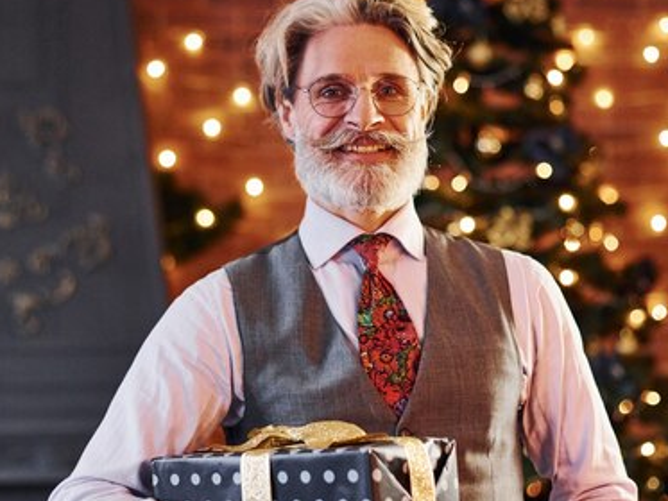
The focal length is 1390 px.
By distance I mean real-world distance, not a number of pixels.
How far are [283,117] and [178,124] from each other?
262cm

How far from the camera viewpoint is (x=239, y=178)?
4.39m

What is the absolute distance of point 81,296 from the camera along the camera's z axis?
390 centimetres

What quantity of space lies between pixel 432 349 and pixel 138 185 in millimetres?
2471

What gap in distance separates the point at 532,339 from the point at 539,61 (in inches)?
86.8

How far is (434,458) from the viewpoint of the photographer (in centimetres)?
136

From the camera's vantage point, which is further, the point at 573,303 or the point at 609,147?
the point at 609,147

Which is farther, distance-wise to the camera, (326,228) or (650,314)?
(650,314)

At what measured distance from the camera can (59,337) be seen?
3.88 m

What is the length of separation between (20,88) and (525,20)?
143 cm

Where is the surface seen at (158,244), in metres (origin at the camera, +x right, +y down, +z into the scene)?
(-0.50, -0.02, 3.91)

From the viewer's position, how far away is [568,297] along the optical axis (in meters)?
3.72

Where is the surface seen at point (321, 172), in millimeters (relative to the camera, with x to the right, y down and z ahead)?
(-15, -95, 1689)

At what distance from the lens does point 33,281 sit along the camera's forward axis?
3899 mm

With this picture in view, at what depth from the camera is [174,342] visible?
1619 millimetres

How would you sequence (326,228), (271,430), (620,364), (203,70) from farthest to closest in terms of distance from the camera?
(203,70)
(620,364)
(326,228)
(271,430)

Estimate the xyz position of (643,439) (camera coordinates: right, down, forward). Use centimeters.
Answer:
(83, 51, 374)

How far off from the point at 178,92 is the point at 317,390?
9.62 ft

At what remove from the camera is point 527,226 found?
3.65 metres

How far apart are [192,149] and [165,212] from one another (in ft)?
1.03

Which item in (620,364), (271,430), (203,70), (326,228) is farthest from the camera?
(203,70)

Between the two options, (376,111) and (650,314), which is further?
(650,314)

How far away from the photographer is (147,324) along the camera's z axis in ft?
12.7
